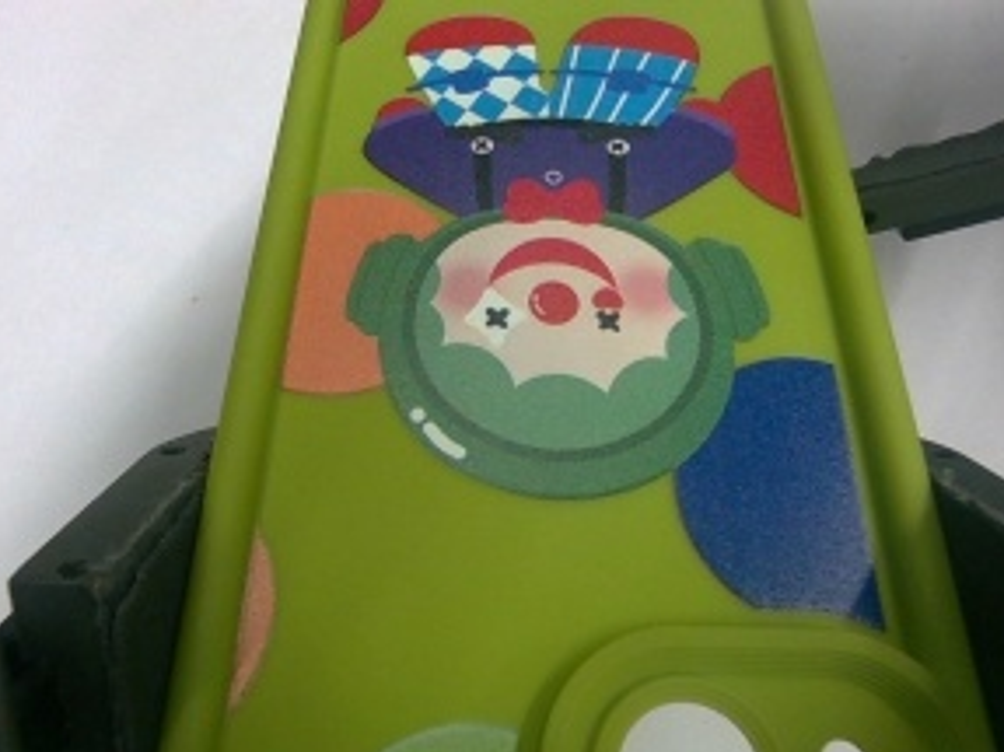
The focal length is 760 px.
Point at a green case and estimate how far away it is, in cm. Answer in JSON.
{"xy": [575, 613], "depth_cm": 6.7}
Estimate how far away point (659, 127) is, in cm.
9.0
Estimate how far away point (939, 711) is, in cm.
6.3
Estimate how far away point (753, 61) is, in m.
0.095
